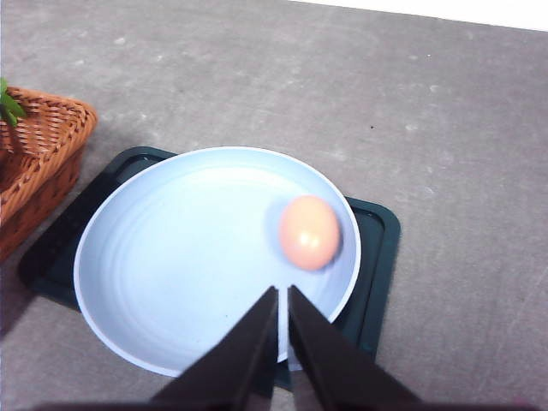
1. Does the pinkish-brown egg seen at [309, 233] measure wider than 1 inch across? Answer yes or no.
yes
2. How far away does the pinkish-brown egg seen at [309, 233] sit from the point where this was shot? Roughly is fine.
10 inches
